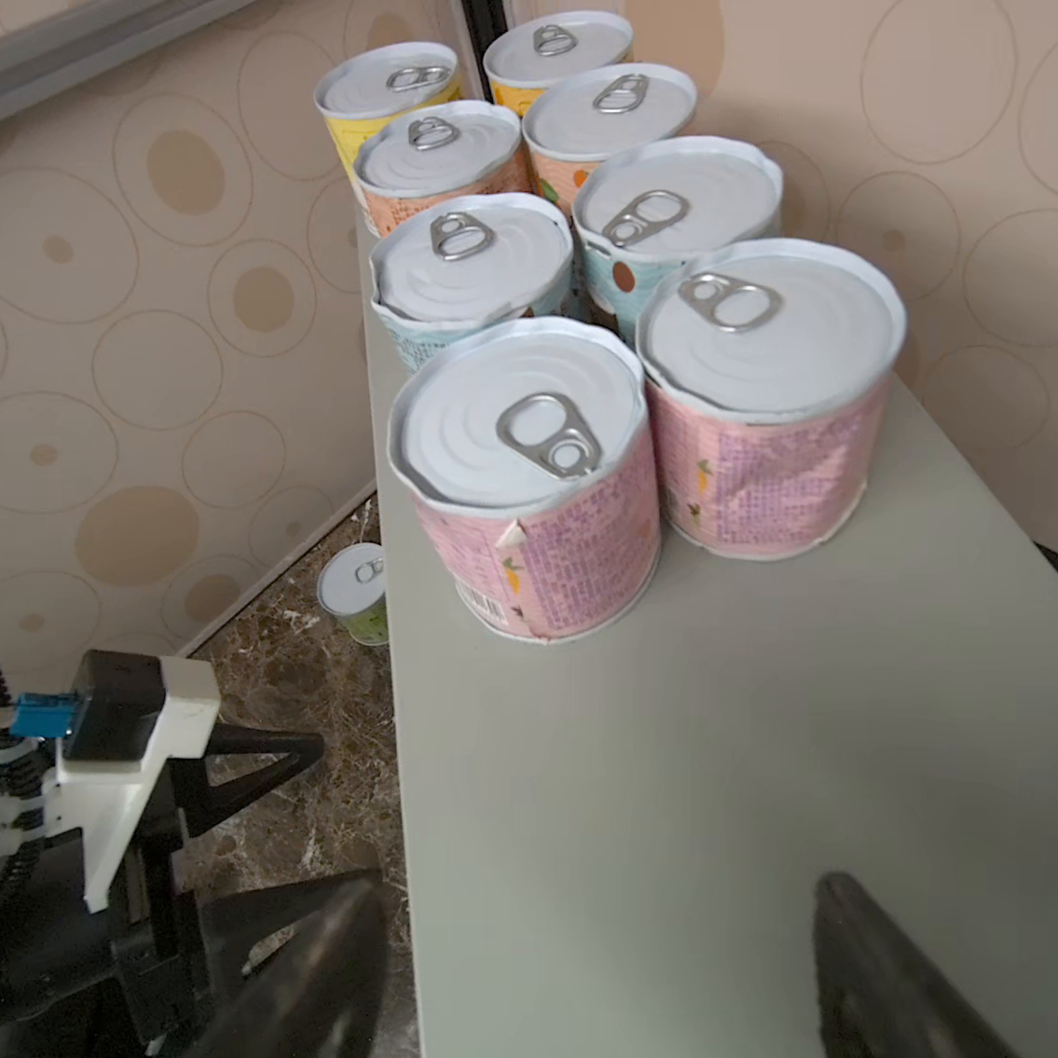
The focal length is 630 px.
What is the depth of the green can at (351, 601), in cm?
58.2
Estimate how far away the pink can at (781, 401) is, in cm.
17.8
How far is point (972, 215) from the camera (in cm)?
47.4
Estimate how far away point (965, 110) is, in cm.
43.4
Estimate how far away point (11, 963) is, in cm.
24.0
